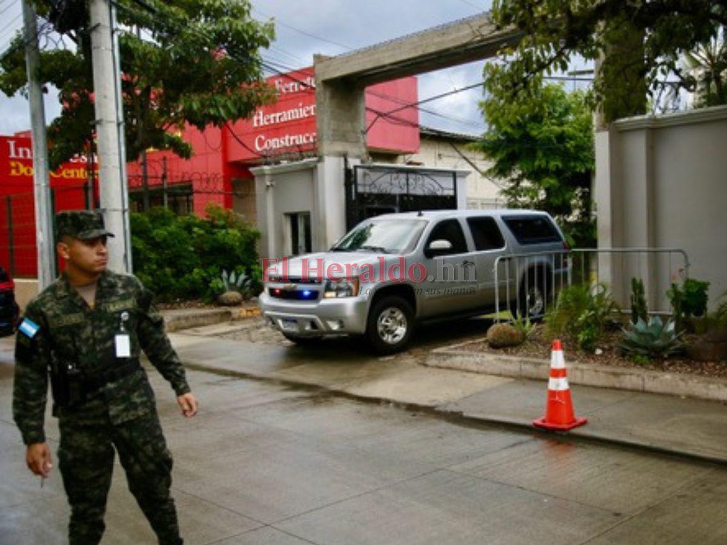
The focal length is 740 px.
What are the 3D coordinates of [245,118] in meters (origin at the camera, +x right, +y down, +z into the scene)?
(-2.52, -3.29, 15.83)

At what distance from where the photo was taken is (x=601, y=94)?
888 centimetres

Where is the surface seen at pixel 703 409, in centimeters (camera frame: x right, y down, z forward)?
(308, 124, 675)

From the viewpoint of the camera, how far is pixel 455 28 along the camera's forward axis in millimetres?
13070

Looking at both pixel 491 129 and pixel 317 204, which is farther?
pixel 491 129

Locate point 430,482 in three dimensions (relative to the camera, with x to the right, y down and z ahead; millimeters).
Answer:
(468, 1466, 5188)

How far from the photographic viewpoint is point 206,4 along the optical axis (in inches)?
579

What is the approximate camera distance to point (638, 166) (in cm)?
1006

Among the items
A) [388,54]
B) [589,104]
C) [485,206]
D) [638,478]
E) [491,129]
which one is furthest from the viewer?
[485,206]

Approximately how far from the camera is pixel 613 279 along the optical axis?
33.5 feet

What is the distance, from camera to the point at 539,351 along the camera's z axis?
29.3ft

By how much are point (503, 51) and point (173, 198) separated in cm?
2239

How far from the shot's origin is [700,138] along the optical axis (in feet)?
31.5

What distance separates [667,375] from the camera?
24.0 ft

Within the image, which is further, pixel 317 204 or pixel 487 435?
pixel 317 204

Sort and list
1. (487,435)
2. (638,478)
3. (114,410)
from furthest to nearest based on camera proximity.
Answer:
(487,435), (638,478), (114,410)

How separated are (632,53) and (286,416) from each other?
19.4 ft

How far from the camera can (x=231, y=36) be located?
14.8 metres

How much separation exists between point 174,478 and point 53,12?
34.9ft

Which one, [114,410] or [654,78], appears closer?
[114,410]

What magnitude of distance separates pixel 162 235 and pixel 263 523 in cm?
1149

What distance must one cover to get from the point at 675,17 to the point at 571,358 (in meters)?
3.86

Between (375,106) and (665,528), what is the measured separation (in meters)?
20.5
